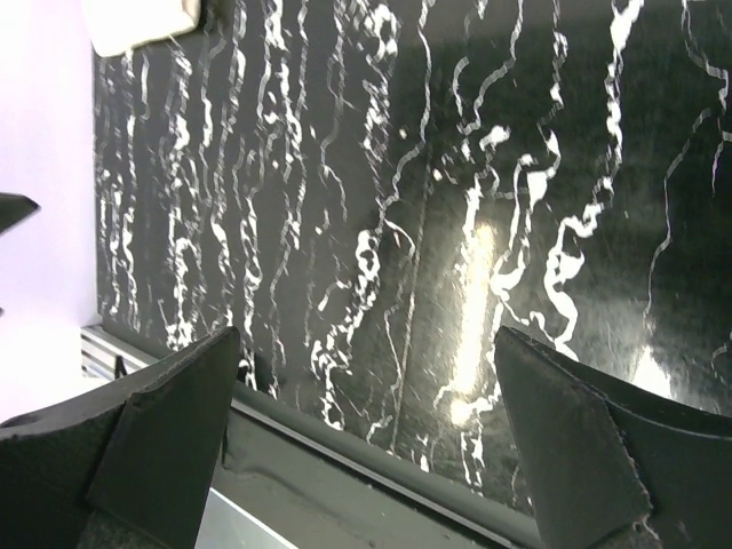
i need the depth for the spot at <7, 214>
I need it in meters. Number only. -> 0.296
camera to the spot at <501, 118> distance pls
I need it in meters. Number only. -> 0.329
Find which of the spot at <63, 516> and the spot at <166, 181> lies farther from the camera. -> spot at <166, 181>
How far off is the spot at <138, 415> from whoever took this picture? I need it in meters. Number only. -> 0.085
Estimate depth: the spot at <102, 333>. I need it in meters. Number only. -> 0.739
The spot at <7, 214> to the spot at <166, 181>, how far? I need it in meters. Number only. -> 0.304
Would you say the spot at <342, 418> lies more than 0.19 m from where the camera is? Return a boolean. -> true
